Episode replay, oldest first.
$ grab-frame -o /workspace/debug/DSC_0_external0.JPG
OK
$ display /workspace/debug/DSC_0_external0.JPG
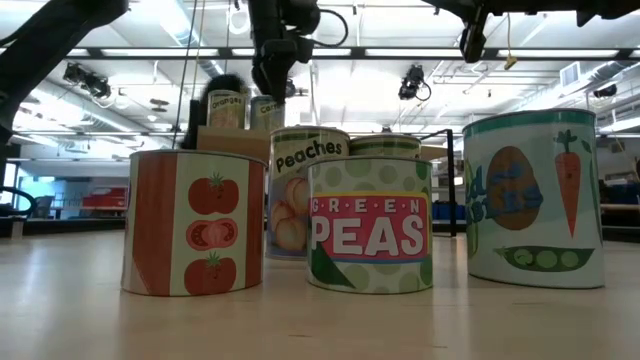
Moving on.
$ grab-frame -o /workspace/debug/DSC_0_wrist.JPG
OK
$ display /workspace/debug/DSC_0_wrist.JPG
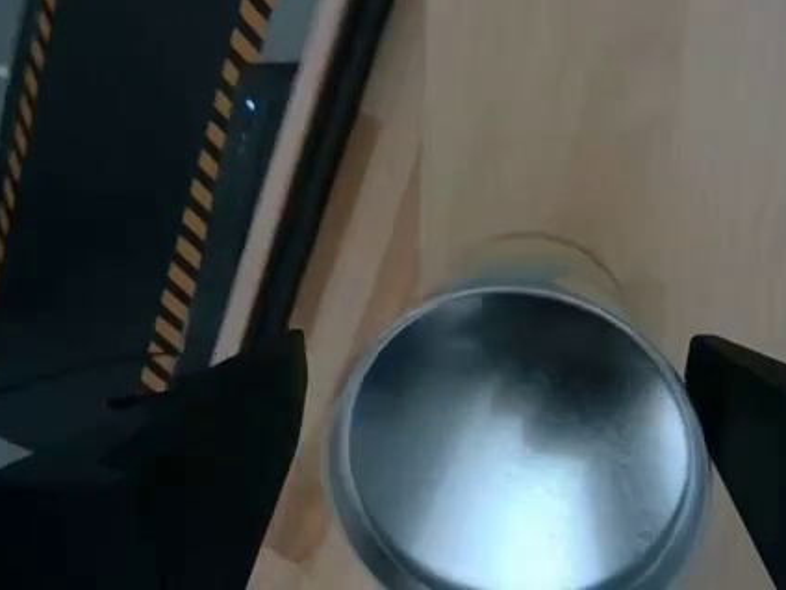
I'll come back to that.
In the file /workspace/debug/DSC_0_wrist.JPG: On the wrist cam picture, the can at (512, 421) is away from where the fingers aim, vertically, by 7mm down.
